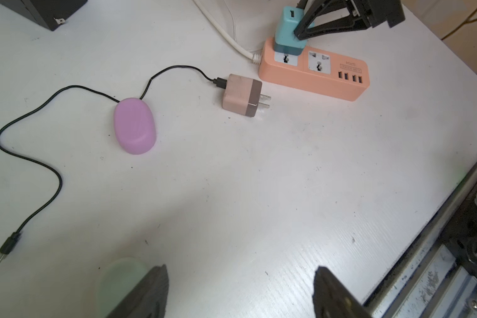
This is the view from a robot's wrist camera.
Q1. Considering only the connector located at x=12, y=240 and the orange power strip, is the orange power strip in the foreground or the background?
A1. The background.

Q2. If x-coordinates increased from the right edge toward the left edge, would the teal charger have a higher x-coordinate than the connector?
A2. No.

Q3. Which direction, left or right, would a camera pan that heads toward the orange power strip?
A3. Right.

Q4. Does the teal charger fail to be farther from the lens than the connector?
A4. No.

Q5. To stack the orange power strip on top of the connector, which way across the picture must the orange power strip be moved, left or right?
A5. Left.

